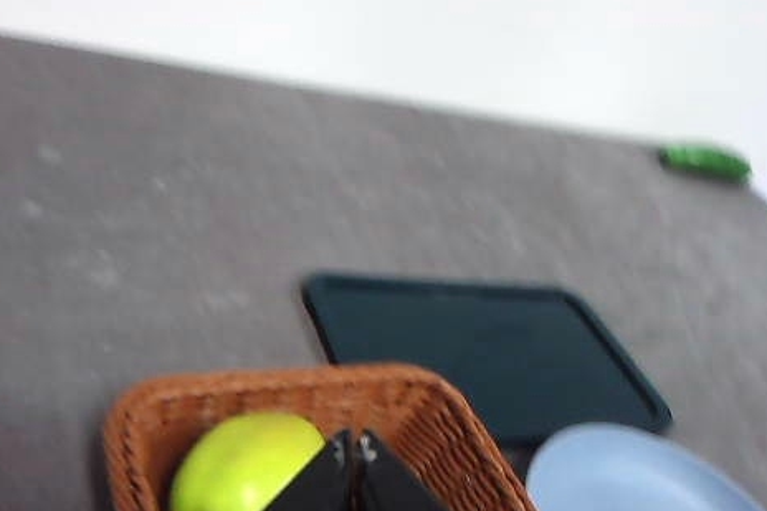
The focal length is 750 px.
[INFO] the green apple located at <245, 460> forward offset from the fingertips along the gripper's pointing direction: 6 in.
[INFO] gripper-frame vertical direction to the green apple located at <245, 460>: Down.
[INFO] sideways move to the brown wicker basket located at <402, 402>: Right by 1 in.
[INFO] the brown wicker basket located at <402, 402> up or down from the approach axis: Down.
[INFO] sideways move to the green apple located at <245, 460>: Left by 2 in.
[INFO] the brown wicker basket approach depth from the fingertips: 10 in.
